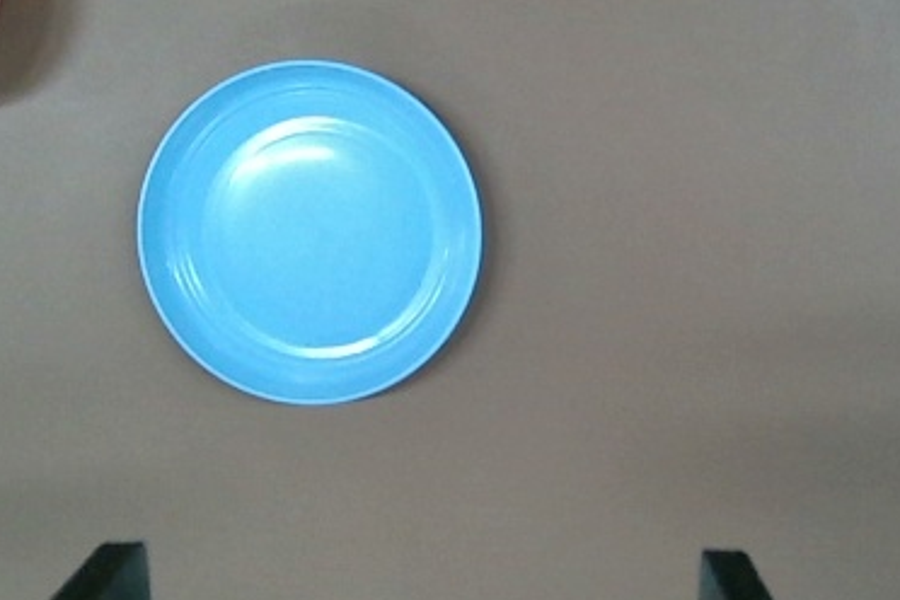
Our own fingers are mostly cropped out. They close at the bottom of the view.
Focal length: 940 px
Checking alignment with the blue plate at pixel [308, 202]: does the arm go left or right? left
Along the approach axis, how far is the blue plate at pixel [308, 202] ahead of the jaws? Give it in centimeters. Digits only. 39.9
